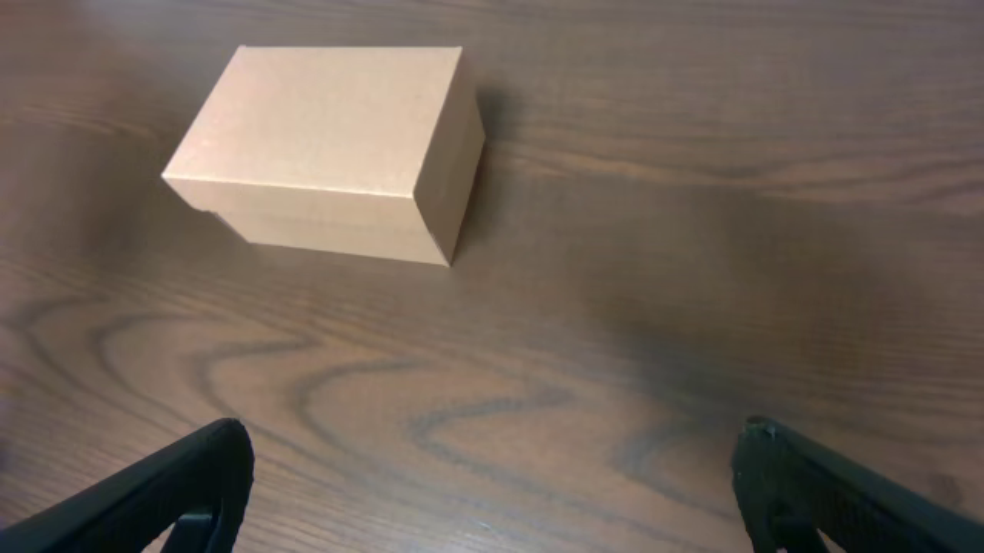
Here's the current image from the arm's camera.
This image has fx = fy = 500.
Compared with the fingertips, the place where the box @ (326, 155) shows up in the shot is higher.
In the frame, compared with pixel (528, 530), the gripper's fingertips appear higher.
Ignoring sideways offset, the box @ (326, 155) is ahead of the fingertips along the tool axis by 26.0 cm.
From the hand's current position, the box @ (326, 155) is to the left.
